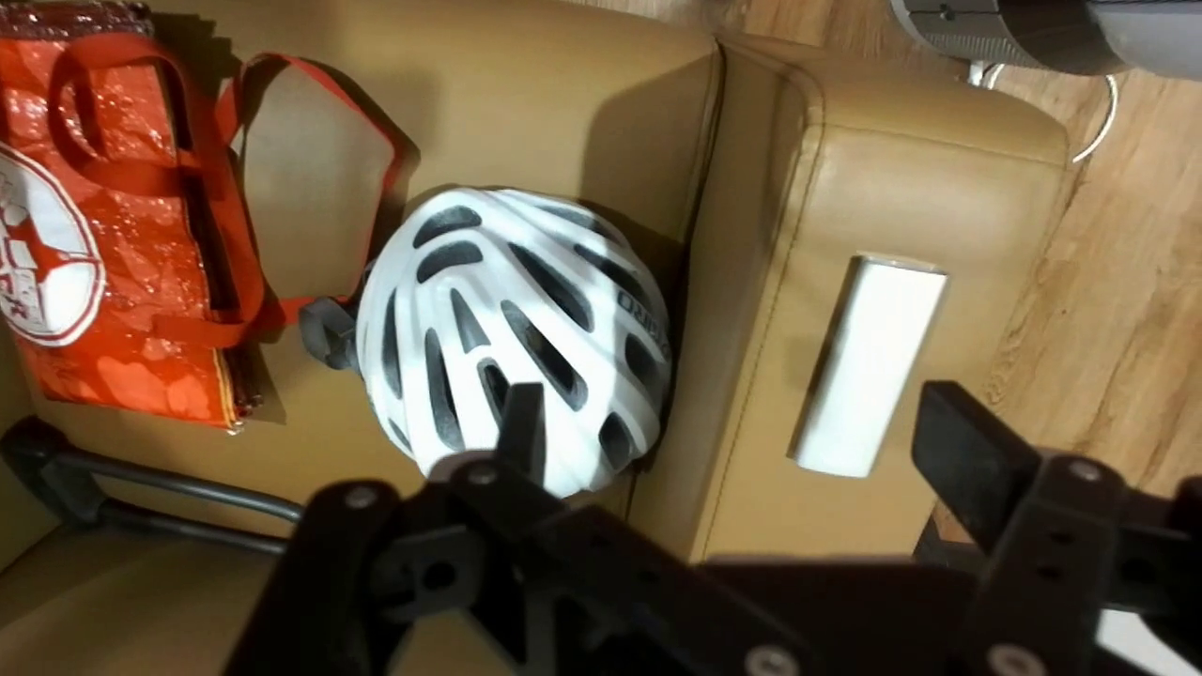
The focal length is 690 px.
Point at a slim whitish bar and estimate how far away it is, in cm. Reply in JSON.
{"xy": [869, 365], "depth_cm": 27.0}
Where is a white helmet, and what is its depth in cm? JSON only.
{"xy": [517, 330], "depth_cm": 40.6}
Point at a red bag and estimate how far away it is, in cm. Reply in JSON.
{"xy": [123, 234], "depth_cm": 47.7}
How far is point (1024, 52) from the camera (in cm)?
62.9
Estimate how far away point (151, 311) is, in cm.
49.8
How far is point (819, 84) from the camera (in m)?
0.265
